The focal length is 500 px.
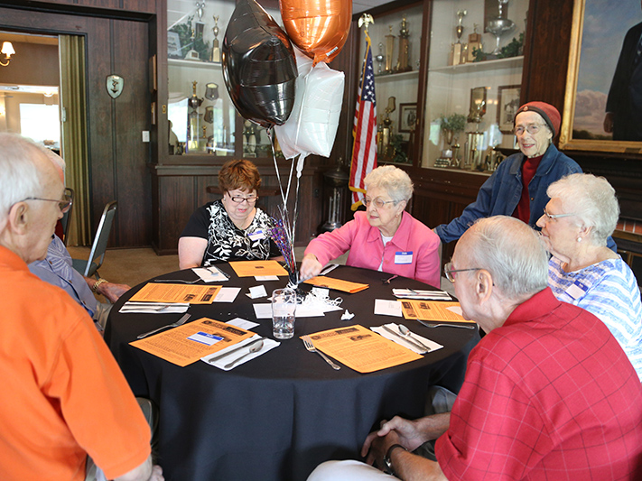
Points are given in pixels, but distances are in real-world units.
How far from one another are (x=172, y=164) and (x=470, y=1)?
11.1 feet

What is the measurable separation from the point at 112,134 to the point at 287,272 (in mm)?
3914

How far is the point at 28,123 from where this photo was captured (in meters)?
11.6

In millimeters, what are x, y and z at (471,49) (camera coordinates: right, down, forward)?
(1441, -1830, 4771)

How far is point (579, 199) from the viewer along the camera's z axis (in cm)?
171

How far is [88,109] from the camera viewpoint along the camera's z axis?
5277 millimetres

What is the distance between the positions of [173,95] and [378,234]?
367cm

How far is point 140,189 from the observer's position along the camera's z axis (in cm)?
560

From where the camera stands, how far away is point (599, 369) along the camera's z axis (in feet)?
3.32

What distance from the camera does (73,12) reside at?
4992 mm

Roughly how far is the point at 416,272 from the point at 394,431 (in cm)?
120

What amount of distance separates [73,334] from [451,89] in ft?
15.7

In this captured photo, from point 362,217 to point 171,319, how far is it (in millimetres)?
1231

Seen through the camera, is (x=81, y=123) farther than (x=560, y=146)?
Yes

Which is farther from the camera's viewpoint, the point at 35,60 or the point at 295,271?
the point at 35,60

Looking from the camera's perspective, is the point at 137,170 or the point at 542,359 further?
the point at 137,170

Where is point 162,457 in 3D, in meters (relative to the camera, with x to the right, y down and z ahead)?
(-0.45, 0.62, 1.42)

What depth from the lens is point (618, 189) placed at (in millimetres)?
3247

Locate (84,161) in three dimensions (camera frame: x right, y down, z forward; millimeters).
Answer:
(-2679, -900, 5624)

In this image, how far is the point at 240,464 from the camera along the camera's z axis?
4.53ft

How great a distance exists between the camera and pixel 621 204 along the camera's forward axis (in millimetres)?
3225

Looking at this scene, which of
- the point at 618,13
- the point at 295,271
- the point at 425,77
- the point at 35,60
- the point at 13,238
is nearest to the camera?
the point at 13,238

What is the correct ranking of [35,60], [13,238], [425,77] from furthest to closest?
1. [35,60]
2. [425,77]
3. [13,238]
